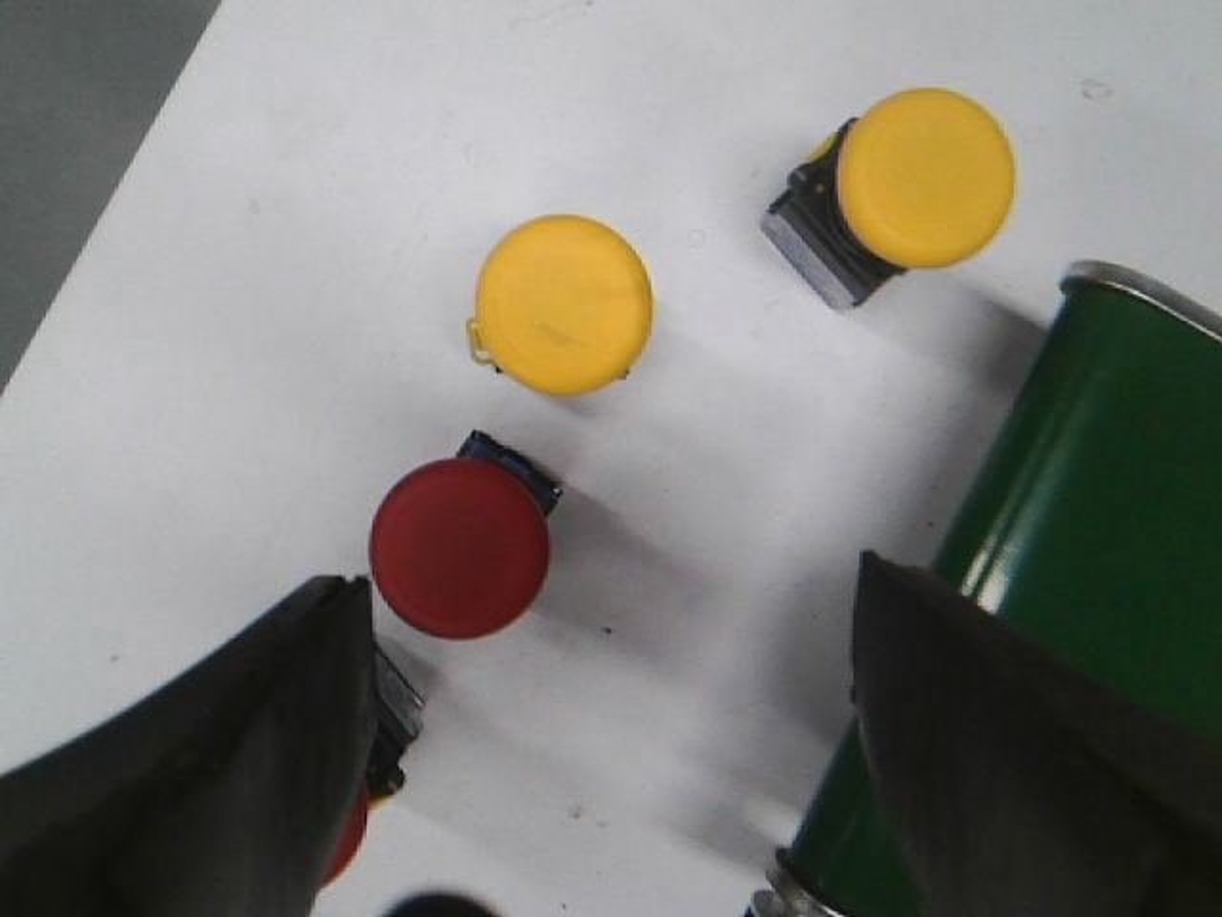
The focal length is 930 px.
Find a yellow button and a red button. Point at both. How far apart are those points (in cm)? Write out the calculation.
Yellow button: at (927, 161), depth ≈ 20.3 cm
Red button: at (461, 549), depth ≈ 20.0 cm
Difference in the image plane ≈ 13.0 cm
Depth difference = 20.3 - 20.0 = 0.3 cm
Straight-line distance = sqrt(difference in the image plane^2 + depth difference^2) = sqrt(13.0^2 + 0.3^2) = 13.0 cm
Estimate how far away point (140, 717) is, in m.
0.08
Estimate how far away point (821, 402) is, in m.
0.28
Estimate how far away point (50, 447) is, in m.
0.27
